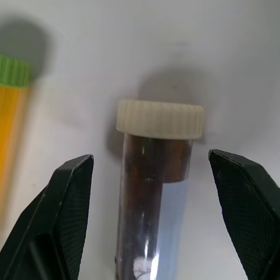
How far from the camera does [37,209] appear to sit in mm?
63

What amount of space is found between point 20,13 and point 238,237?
0.132 meters

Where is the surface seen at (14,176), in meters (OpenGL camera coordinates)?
(-0.067, -0.020, -0.121)

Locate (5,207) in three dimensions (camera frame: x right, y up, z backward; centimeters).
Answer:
(-7.5, -3.7, -12.4)

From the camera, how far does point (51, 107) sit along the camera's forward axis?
11.2 cm

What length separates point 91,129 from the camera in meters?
0.112

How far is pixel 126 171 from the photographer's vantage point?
0.099 meters

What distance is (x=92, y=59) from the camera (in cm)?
10.7

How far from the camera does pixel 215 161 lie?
101 millimetres

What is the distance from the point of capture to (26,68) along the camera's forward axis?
10.1 centimetres

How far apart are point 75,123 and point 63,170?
0.040m

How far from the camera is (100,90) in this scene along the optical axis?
0.108 meters

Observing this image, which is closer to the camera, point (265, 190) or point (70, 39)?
point (265, 190)

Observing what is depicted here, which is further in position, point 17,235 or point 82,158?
point 82,158

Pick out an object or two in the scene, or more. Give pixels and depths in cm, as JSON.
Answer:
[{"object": "brown tube", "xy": [153, 192], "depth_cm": 9.4}]

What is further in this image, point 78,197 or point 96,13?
point 96,13

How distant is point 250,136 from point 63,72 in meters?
0.091

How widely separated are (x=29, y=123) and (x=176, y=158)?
2.99 inches
